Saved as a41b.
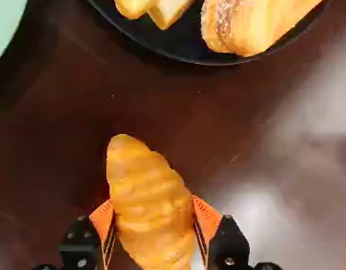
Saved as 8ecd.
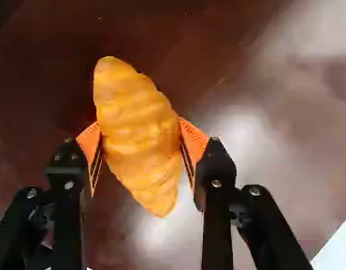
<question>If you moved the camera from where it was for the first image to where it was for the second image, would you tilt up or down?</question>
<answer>down</answer>
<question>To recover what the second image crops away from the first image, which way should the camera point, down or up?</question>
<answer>up</answer>
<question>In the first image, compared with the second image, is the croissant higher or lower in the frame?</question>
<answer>lower</answer>
